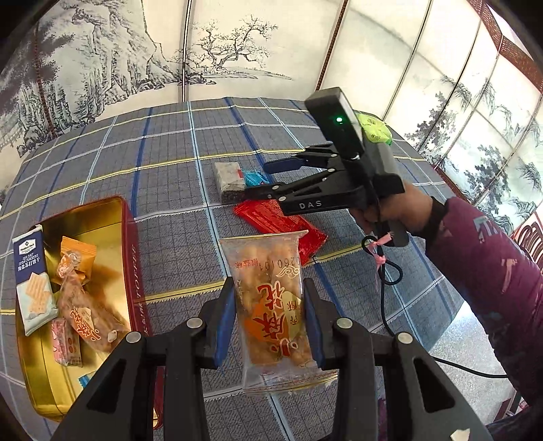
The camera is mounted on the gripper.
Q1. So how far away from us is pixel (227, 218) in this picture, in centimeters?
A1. About 26.2cm.

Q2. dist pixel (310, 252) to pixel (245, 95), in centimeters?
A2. About 63.1cm.

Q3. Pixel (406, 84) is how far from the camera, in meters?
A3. Approximately 0.713m.

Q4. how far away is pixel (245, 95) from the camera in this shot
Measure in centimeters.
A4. I'd estimate 61.4cm.

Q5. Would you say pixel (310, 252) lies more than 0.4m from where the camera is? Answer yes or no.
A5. No.

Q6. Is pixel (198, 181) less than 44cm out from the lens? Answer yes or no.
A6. Yes.

